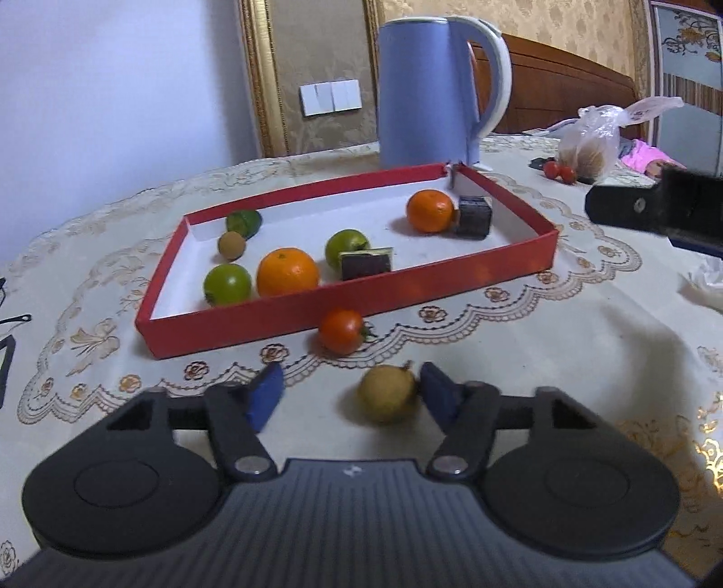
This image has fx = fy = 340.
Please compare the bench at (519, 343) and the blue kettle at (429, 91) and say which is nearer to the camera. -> The bench.
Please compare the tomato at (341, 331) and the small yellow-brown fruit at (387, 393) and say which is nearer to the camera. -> The small yellow-brown fruit.
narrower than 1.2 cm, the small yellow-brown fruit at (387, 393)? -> No.
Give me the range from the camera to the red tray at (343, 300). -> 7.6 in.
